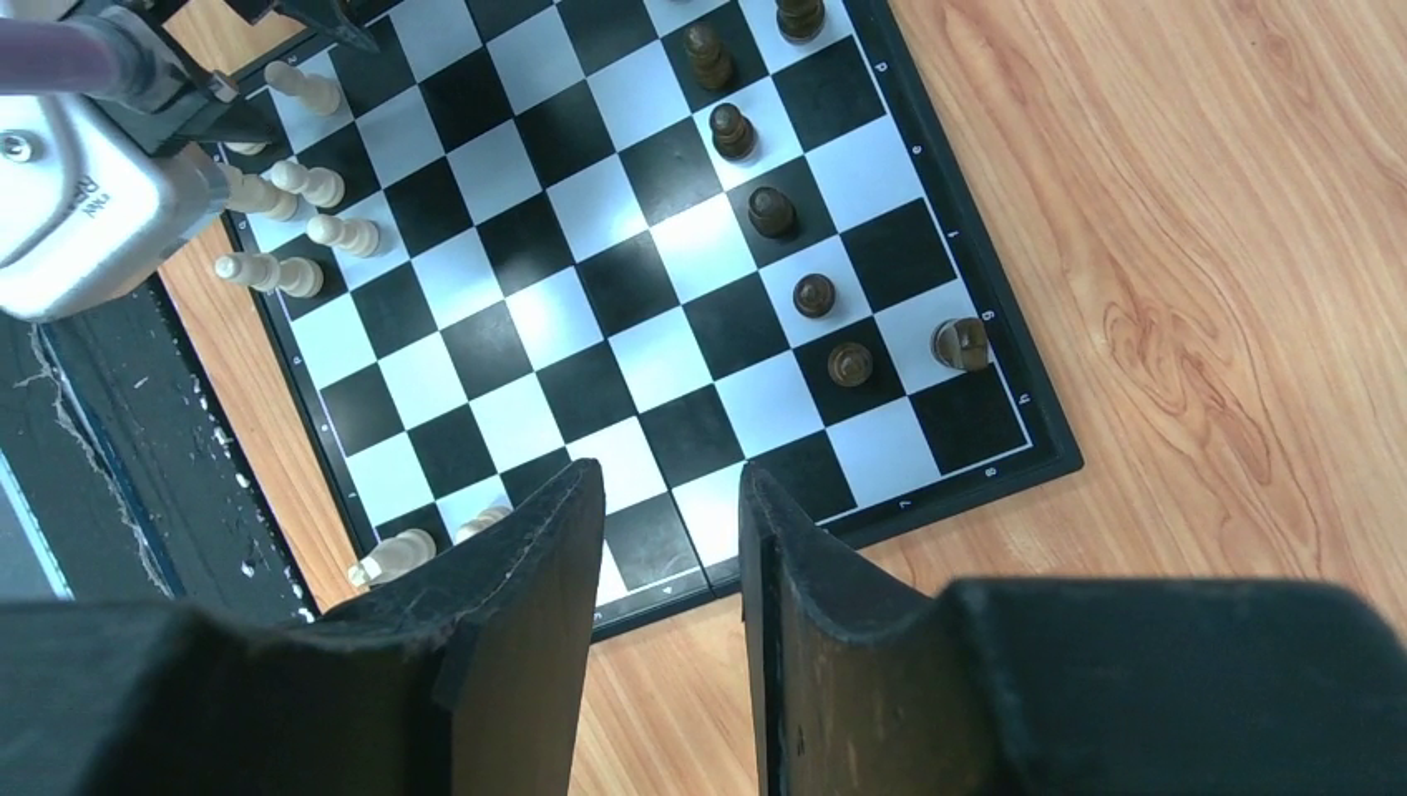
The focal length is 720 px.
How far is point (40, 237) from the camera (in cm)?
12.6
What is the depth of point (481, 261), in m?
0.28
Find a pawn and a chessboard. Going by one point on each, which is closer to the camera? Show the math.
Pawn: pixel (735, 136), depth ≈ 24.4 cm
Chessboard: pixel (564, 322), depth ≈ 27.9 cm
Compare the depths: 24.4 < 27.9
Closer to the camera: pawn
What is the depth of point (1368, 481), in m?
0.24
